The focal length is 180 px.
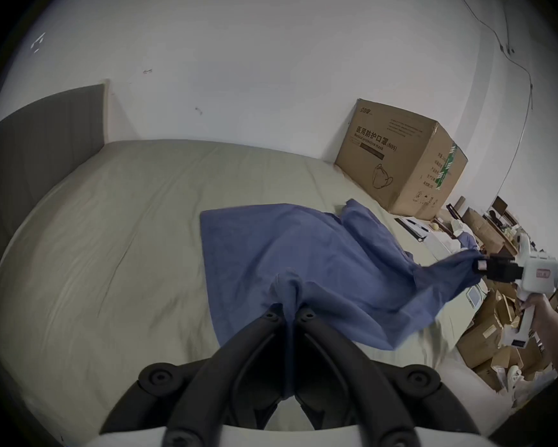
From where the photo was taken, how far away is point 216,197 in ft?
1.581

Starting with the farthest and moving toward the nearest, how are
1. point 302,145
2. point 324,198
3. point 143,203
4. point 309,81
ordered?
point 302,145 → point 309,81 → point 324,198 → point 143,203

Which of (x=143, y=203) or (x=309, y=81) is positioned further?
(x=309, y=81)

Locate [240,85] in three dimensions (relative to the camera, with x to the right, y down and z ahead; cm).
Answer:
(-21.7, -72.8, 77.7)

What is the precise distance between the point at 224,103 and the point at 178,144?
12.76 inches

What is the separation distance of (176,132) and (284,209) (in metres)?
0.844

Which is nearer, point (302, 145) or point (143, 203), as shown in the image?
point (143, 203)

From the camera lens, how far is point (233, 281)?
0.953 feet

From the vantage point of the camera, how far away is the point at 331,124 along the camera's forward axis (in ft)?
3.394

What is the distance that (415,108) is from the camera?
1014 millimetres

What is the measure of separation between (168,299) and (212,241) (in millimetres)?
146

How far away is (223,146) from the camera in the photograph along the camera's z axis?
86.9 centimetres

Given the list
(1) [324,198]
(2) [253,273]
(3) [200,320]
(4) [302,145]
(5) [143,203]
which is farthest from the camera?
(4) [302,145]

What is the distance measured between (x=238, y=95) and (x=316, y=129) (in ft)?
1.705

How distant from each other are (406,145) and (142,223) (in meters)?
1.015

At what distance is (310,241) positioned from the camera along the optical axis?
38.1 cm

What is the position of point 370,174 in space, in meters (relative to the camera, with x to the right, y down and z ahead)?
(0.494, -0.272, 0.891)

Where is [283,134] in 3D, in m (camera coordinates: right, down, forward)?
(0.022, -0.537, 1.019)

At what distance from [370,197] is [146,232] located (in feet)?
3.006

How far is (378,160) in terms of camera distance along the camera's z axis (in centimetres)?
83.5

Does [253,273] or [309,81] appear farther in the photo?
[309,81]

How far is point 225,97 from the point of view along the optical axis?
0.798 metres

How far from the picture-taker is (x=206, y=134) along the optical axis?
903 mm
